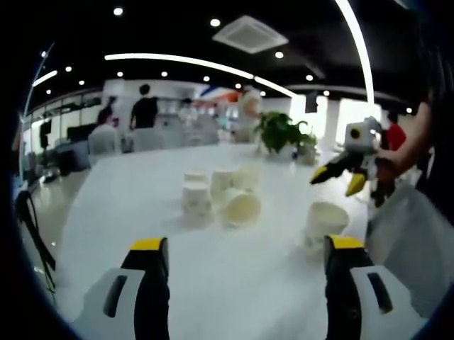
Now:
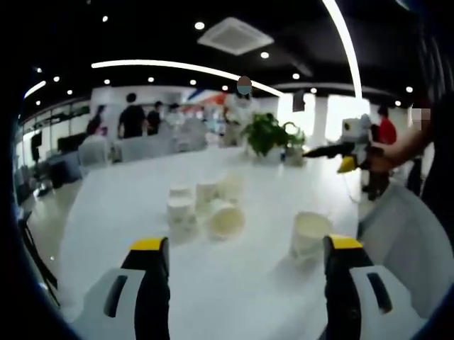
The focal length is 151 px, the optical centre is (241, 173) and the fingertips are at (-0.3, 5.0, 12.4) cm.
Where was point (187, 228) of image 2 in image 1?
[202, 213]
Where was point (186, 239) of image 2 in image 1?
[200, 224]
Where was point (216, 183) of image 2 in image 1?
[231, 171]
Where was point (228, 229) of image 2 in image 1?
[242, 217]
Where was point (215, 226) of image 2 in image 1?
[229, 214]
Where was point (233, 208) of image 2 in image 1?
[250, 196]
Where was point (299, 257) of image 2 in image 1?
[314, 246]
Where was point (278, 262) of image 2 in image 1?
[292, 251]
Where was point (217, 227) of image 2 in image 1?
[231, 215]
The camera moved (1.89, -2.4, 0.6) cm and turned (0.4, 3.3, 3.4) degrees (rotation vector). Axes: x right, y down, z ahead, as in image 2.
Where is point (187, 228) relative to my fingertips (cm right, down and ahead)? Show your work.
Same point in image 1: (202, 213)
Lens distortion: too large to triangulate
Estimated depth ~ 27.2 cm
Right of the camera ~ -10.7 cm
Down from the camera ~ 10.8 cm
From the fingertips = (right, down, depth) - fingertips = (-10.7, 10.8, 27.2) - (-0.3, 5.0, 12.4) = (-10.4, 5.8, 14.8) cm
Between the fingers? no
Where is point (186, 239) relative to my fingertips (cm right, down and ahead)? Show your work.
Same point in image 1: (200, 224)
Lens distortion: too large to triangulate
Estimated depth ~ 28.1 cm
Right of the camera ~ -11.5 cm
Down from the camera ~ 13.7 cm
From the fingertips = (right, down, depth) - fingertips = (-11.5, 13.7, 28.1) - (-0.3, 5.0, 12.4) = (-11.2, 8.7, 15.7) cm
Between the fingers? no
